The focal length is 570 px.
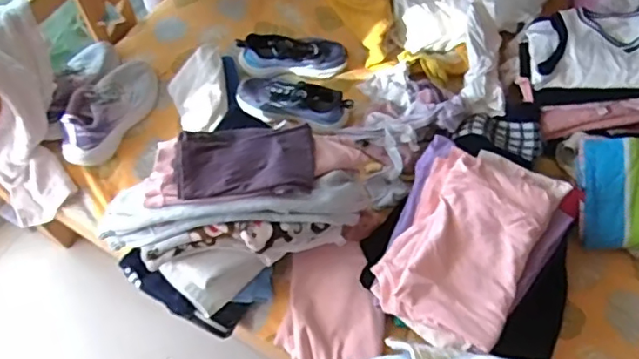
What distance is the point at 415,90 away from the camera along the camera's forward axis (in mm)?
1062

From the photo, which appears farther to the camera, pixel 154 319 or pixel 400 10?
pixel 154 319

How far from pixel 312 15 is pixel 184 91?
33.2 cm

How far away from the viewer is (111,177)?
1028 mm

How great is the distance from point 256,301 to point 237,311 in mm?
37

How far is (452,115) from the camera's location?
3.329 feet

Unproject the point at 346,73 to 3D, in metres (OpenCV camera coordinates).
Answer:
(0.054, -0.217, 1.167)

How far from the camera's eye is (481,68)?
108.1 centimetres

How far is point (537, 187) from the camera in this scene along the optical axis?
0.859 meters

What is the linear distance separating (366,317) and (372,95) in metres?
0.432

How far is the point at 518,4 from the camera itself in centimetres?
108.0

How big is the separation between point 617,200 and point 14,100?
1022mm

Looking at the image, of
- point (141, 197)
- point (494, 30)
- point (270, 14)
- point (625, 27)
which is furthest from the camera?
point (270, 14)

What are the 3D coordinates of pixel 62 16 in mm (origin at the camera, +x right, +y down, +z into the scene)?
(-609, -385, 1351)

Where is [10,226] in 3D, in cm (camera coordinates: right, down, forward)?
(-72.4, 10.9, 133.4)

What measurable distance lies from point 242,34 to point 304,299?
1.881ft

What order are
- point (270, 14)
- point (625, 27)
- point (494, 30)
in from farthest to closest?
point (270, 14), point (494, 30), point (625, 27)

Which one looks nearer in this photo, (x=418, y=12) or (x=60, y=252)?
(x=418, y=12)

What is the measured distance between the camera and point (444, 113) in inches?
39.84

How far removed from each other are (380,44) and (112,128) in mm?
539

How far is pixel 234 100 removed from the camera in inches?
43.82

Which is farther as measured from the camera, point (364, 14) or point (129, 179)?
point (364, 14)

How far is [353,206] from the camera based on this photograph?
87.7 cm
